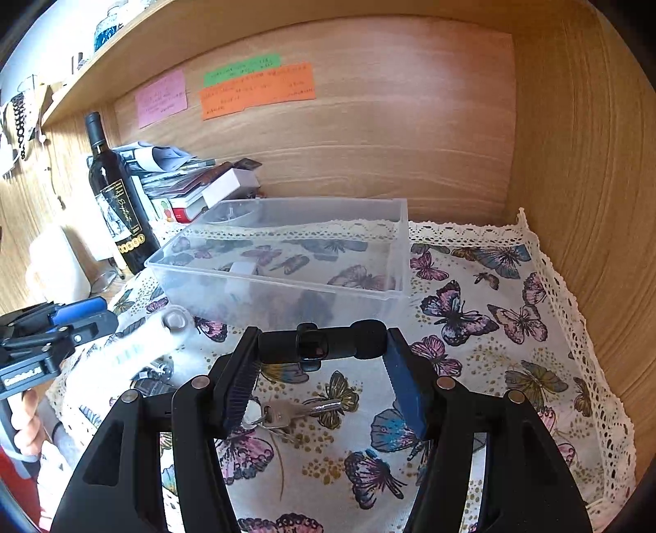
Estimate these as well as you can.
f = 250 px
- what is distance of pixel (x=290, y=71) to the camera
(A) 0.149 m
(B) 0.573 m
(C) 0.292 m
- C
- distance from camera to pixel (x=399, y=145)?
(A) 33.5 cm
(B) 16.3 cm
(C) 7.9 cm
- A
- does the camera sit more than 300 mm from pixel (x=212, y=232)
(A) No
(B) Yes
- B
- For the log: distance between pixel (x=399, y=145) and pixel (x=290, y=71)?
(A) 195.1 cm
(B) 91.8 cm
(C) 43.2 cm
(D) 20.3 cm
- D
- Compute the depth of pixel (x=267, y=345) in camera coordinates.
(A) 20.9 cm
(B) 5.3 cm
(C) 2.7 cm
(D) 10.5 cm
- D
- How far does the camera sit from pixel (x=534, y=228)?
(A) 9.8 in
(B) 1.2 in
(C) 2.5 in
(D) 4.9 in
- A
